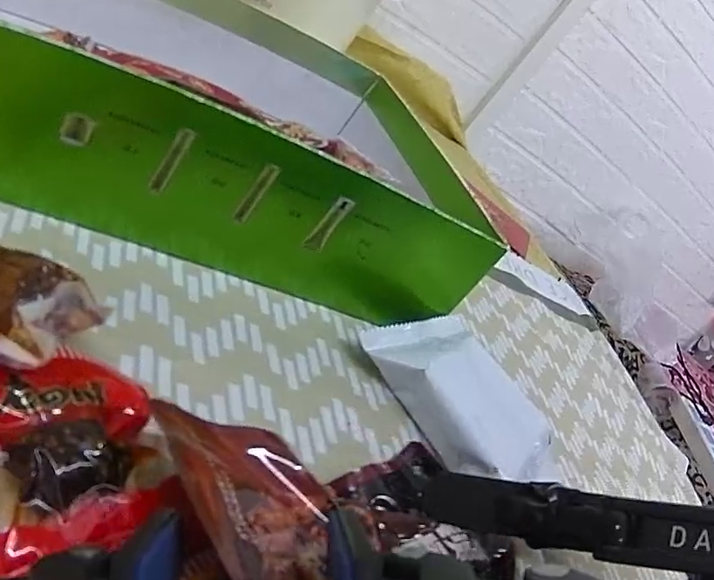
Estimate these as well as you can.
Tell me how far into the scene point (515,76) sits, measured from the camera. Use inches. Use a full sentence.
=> The estimated depth of point (515,76) from the camera is 34.1in.
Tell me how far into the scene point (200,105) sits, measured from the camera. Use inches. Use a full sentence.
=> The estimated depth of point (200,105) from the camera is 8.9in.
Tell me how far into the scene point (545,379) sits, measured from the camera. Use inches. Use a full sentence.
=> The estimated depth of point (545,379) from the camera is 16.8in.
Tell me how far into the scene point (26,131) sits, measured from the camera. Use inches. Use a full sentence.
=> The estimated depth of point (26,131) from the camera is 8.2in.
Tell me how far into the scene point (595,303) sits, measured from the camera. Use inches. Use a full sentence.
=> The estimated depth of point (595,303) from the camera is 38.6in.
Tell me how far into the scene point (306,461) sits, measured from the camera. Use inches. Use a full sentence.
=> The estimated depth of point (306,461) from the camera is 8.9in.
